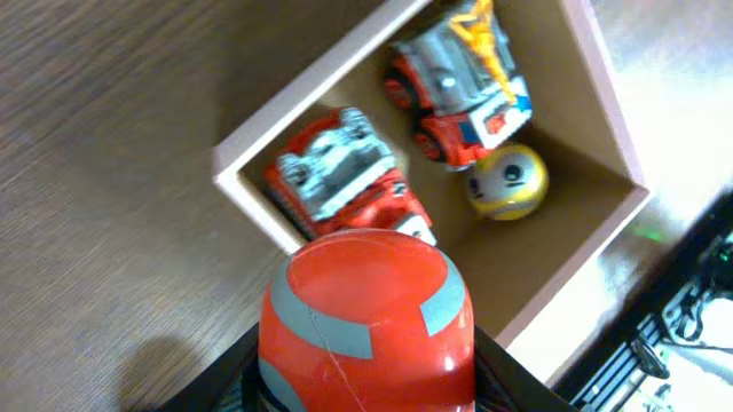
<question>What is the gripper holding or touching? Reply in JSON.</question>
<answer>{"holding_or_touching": "red ball with grey bands"}</answer>
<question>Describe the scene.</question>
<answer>A gripper holds a red ball with grey bands above a brown wood-look surface. Beyond it is an open box containing two toy vehicles, mostly red and grey, and a small yellow and white ball with a face. Some dark equipment and cables can be seen at the right edge.</answer>
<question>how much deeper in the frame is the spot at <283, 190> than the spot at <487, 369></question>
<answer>13.7 cm</answer>
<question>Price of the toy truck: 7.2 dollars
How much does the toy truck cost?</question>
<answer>The toy truck costs 7.2 dollars.</answer>
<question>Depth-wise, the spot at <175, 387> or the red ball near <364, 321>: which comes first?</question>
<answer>The red ball near <364, 321></answer>
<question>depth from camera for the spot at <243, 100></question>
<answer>23.3 cm</answer>
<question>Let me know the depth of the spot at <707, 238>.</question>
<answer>45.2 cm</answer>
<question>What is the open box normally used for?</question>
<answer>It is normally used for storing or carrying things.</answer>
